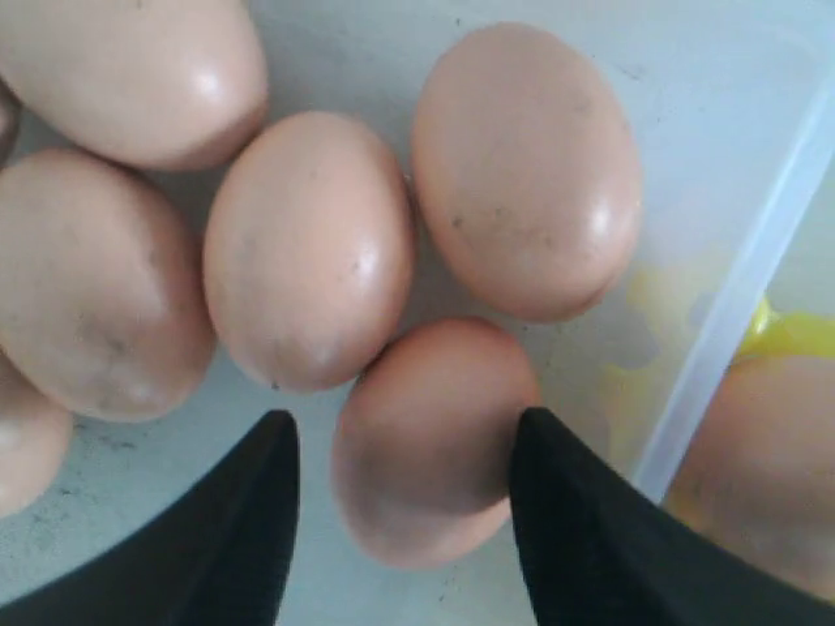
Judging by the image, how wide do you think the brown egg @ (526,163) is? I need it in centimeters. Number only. 3.7
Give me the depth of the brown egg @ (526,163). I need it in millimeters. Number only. 103
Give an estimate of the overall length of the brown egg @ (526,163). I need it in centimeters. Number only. 5.3
